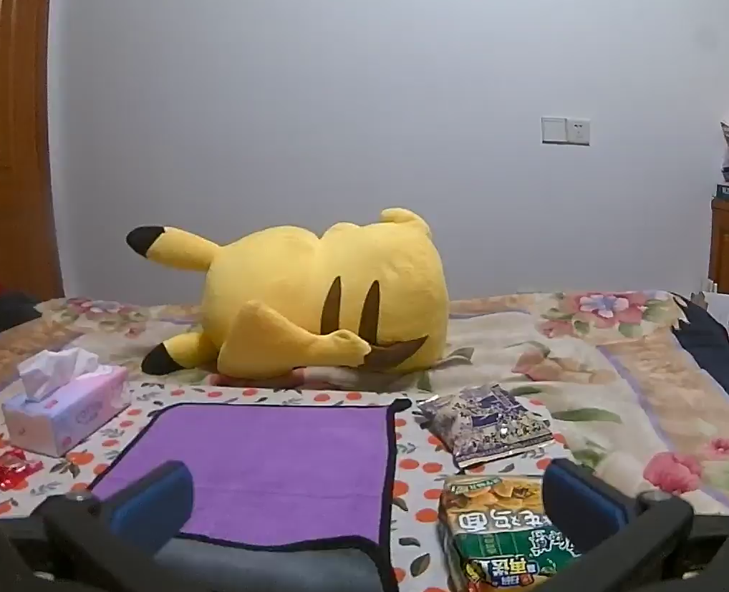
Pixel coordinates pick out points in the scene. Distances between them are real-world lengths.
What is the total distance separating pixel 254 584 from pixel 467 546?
15.1 centimetres

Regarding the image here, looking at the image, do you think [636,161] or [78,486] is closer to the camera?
[78,486]

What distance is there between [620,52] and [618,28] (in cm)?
9.4

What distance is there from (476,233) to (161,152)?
3.885 ft

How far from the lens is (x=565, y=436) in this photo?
22.01 inches

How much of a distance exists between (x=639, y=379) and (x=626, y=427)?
6.88 inches

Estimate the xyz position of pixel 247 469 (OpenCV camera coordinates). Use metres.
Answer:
(-0.116, 0.170, 0.496)

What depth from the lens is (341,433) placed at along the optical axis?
565 millimetres

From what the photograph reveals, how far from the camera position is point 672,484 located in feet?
1.49

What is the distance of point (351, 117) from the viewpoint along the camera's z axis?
5.711 ft

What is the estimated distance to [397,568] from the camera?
13.96 inches

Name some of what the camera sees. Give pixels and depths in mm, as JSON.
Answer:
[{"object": "small red wrapper", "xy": [8, 469], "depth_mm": 452}]

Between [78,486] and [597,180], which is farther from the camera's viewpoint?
[597,180]

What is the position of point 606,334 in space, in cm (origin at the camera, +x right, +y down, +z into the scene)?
(44.9, 6.5, 91.0)

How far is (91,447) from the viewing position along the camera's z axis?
0.53 m

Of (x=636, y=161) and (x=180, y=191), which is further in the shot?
(x=180, y=191)

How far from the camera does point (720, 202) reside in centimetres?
156.5

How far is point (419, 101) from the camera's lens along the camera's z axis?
1702mm
